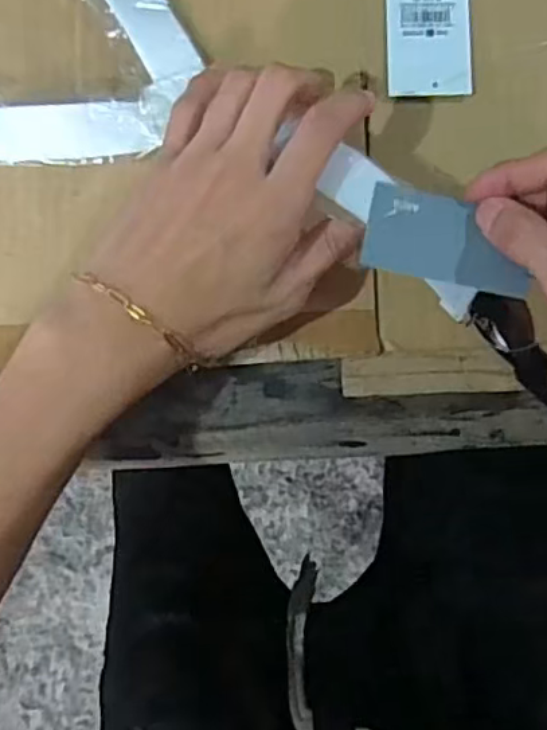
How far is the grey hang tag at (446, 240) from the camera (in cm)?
32.9
